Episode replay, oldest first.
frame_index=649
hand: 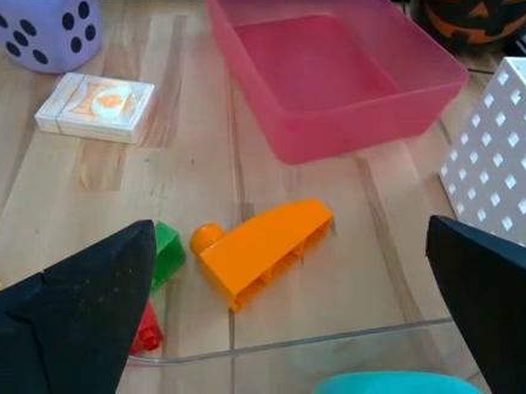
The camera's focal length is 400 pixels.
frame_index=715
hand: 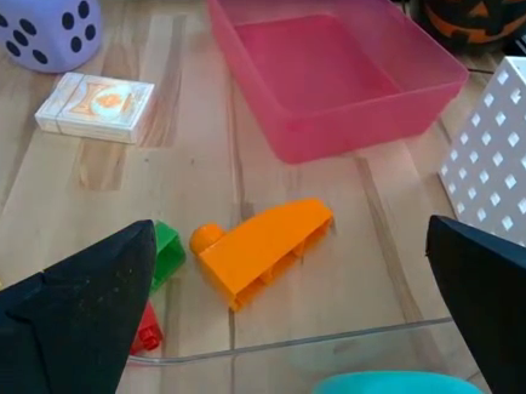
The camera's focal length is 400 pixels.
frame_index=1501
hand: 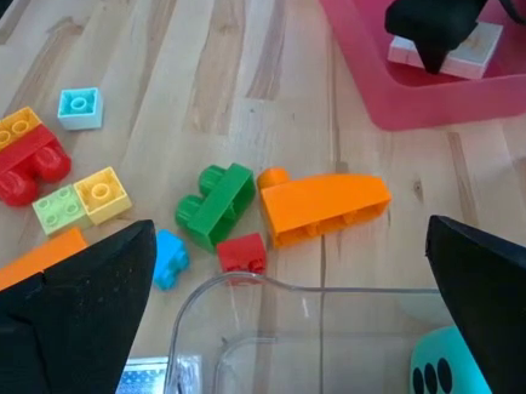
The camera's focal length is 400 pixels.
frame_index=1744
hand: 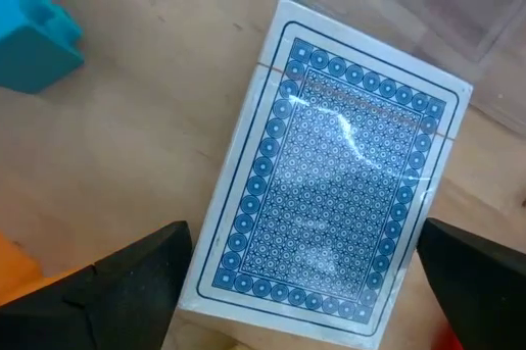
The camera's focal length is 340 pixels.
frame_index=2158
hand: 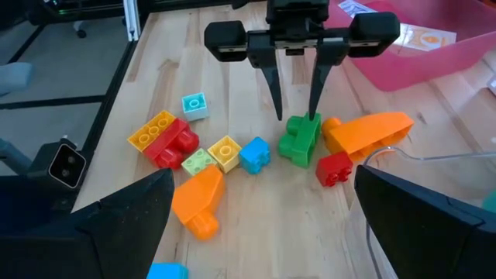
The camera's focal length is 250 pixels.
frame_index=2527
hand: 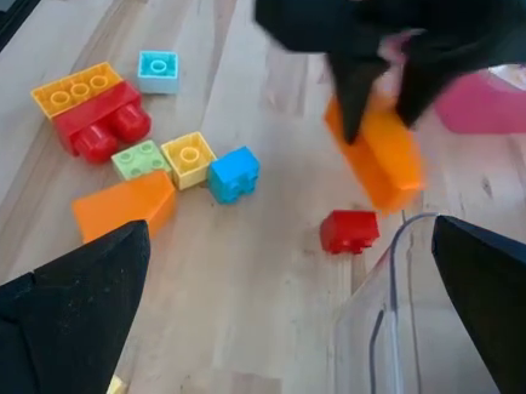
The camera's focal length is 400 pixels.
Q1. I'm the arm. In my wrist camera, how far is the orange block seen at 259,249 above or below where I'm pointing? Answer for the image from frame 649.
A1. In the tool frame, the up-or-down offset from the tool line to the orange block seen at 259,249 is 86 mm down.

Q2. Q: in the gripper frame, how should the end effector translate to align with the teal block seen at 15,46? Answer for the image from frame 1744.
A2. In the plane normal to the approach direction, the tool must move to align with the teal block seen at 15,46 by 73 mm left and 58 mm up.

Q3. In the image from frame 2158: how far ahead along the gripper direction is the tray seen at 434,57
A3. The fingertips would come level with the tray seen at 434,57 after a forward move of 254 mm.

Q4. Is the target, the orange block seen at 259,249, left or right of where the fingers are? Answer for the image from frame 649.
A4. Relative to the gripper, the orange block seen at 259,249 is on the left.

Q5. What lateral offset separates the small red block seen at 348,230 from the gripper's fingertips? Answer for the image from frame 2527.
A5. The sideways correction needed to align the end effector with the small red block seen at 348,230 is 47 mm right.

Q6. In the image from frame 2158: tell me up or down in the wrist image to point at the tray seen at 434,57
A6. For the jaws to point directly at the tray seen at 434,57, the camera frame direction is up.

